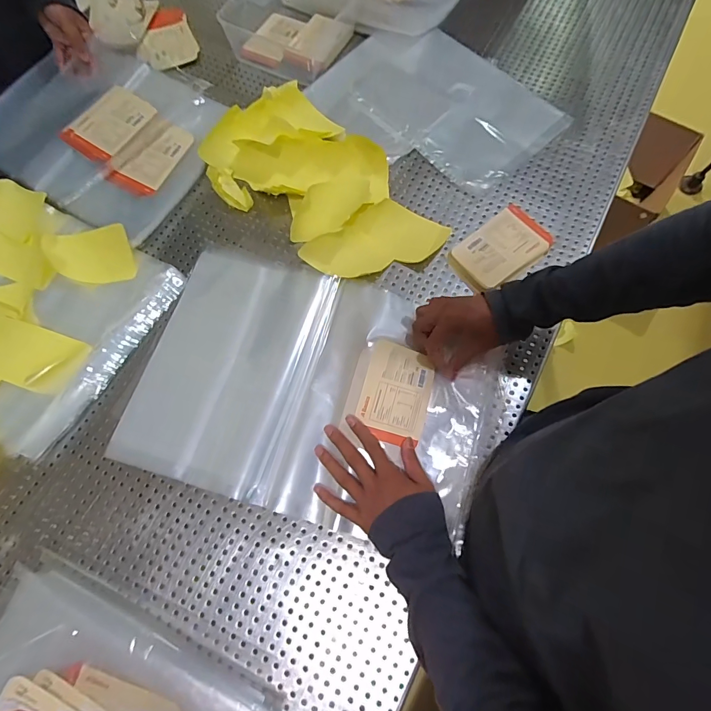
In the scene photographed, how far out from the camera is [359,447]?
47.9 cm

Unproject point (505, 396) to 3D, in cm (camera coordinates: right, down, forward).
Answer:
(19.6, 5.4, 51.2)

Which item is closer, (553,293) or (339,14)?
(553,293)

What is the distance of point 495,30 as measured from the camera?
2.445ft

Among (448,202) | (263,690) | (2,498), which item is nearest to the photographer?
(263,690)

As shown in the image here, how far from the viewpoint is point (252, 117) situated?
61.2cm

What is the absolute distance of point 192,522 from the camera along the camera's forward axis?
481 millimetres

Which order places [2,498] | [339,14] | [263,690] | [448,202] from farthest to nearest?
[339,14], [448,202], [2,498], [263,690]

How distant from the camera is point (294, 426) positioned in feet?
1.650

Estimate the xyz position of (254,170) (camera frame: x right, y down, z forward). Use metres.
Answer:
(-0.164, -0.301, 0.638)

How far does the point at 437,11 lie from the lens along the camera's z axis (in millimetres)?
743

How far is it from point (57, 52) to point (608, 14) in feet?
3.371

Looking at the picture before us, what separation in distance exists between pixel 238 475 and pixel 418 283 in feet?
1.191

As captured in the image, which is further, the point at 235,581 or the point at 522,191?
the point at 522,191

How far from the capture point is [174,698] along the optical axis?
15.86 inches

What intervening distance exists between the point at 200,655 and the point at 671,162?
6.675 ft

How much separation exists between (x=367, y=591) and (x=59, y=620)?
0.336 m

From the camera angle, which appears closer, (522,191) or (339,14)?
(522,191)

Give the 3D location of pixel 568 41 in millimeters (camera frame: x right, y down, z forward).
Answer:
(409, -603, 756)

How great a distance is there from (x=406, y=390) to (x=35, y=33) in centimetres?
86.3

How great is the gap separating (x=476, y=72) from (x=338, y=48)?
26.0cm

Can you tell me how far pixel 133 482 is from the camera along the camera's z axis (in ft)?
1.621

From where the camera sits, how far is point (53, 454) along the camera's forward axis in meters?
0.501
